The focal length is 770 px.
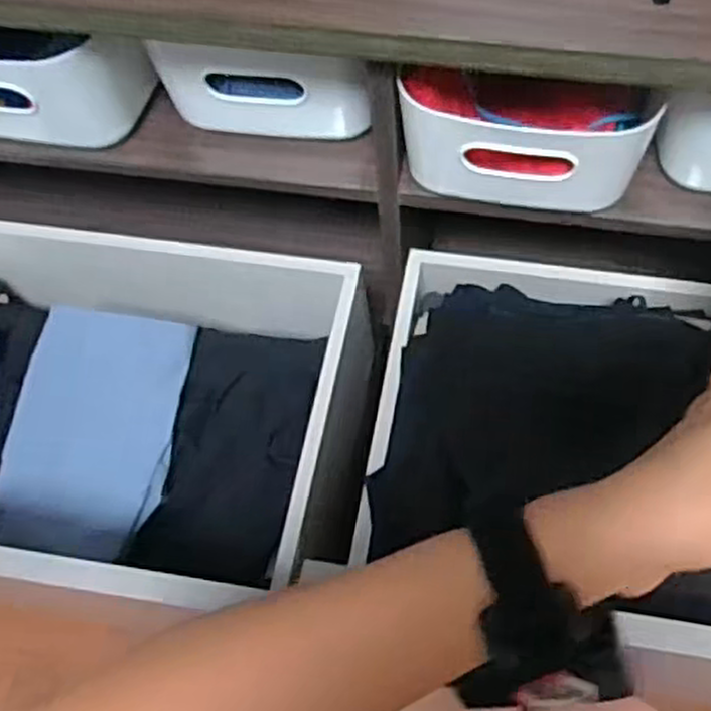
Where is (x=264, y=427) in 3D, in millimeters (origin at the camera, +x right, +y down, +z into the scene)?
(-82, 64, 749)

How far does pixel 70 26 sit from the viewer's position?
54.8cm

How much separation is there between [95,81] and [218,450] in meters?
0.34

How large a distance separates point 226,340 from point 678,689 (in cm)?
55.3

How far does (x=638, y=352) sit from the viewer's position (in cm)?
55.6

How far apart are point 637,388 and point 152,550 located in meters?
0.43

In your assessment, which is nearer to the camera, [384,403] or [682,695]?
[384,403]

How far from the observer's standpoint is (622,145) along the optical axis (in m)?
0.56

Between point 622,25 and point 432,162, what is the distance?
194mm

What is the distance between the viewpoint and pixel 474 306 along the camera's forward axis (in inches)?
24.23

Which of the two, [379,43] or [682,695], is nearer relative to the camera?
[379,43]

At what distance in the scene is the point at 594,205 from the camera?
0.62 metres

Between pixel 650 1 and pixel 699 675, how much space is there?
62.3cm

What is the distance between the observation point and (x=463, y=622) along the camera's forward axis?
0.27m

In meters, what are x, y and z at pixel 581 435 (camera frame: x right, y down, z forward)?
(0.168, 0.055, 0.555)

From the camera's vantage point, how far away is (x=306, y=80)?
1.994ft

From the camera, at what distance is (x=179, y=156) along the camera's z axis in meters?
0.75

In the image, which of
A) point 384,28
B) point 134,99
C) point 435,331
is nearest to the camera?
point 384,28

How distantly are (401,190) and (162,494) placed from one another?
0.35 m

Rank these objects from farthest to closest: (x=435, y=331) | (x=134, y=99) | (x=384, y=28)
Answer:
(x=134, y=99) → (x=435, y=331) → (x=384, y=28)

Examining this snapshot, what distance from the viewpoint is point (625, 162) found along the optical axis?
1.888 ft

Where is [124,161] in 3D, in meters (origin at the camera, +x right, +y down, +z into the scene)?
(-0.213, -0.187, 0.729)
